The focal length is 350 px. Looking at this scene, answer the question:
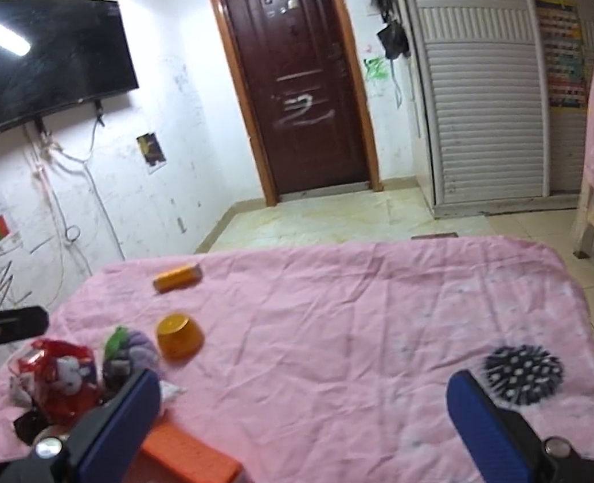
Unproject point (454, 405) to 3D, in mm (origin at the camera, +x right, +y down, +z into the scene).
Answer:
(49, 50, 94)

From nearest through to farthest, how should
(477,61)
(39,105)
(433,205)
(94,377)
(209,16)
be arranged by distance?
(94,377) < (39,105) < (477,61) < (433,205) < (209,16)

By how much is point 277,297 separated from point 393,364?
0.13m

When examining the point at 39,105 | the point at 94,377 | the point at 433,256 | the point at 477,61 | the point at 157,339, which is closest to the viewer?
the point at 94,377

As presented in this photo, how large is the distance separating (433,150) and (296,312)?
70.86 inches

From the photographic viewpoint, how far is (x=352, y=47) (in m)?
2.14

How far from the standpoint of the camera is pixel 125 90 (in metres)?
1.51

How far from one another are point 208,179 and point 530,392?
8.273ft

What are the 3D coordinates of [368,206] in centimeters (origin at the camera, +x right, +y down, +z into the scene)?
(48.9, -24.2, 237.5)

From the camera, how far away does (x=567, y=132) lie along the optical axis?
1.60m

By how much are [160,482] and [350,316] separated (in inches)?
7.05

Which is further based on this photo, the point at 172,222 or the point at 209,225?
the point at 209,225

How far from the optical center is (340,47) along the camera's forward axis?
2274 millimetres

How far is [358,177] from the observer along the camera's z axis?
2.66 metres

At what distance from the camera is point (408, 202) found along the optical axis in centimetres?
230.9

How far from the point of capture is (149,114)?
1.83 meters

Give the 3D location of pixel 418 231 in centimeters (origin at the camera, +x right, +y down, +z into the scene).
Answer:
(68.7, -6.6, 193.0)

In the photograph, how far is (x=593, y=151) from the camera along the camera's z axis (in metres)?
1.09

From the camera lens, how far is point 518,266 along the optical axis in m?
0.26

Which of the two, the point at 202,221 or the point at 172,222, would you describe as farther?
the point at 202,221

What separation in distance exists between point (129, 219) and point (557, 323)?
1729 millimetres

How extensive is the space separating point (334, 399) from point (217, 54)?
8.670ft
